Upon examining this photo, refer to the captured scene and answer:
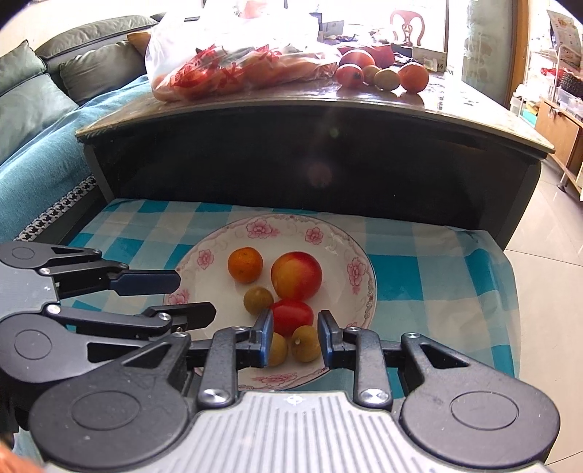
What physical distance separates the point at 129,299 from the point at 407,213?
1.030ft

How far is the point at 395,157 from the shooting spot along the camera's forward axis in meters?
0.234

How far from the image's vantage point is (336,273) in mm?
235

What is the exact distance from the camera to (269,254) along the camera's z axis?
262mm

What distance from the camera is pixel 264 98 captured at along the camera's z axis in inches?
8.60

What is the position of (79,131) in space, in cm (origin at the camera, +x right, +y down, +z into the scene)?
(-32.6, -18.4, 28.4)

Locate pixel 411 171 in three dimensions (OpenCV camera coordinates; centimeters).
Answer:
(11.4, -7.9, 24.0)

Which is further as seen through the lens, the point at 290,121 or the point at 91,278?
the point at 290,121

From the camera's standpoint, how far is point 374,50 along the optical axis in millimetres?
336

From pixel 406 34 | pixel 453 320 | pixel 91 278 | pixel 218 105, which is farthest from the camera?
pixel 406 34

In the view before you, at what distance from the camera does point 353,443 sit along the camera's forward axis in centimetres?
4.2

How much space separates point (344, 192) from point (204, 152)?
0.164 m

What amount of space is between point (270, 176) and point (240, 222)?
6.4 cm

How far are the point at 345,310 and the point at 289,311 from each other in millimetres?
47

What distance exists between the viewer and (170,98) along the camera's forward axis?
0.256 m

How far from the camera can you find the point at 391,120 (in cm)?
20.3

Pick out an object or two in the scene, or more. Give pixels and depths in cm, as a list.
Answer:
- loose group [383, 75]: 22.0 cm
- plastic bag [233, 55]: 22.6 cm

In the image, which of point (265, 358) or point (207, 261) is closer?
point (265, 358)
